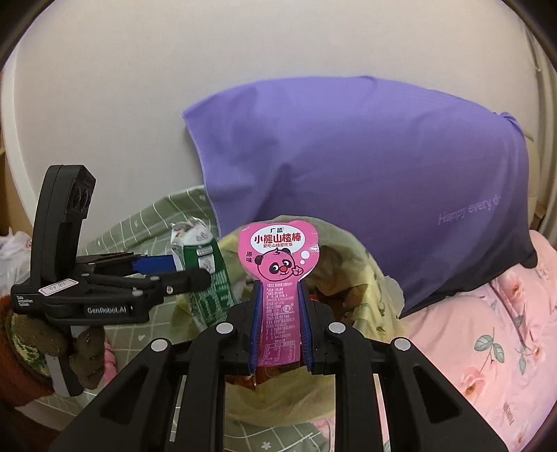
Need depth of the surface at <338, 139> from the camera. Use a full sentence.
The distance from the camera to the surface at <338, 139> is 0.286 m.

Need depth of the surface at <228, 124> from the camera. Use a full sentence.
The distance from the camera to the surface at <228, 124> is 0.316 m.

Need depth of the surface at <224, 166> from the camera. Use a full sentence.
The distance from the camera to the surface at <224, 166> is 0.333 m.

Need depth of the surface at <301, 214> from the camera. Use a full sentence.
The distance from the camera to the surface at <301, 214> is 0.319 m.

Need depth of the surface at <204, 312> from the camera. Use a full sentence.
The distance from the camera to the surface at <204, 312> is 0.179 m.

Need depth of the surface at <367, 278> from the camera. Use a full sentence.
The distance from the camera to the surface at <367, 278> is 0.145 m.

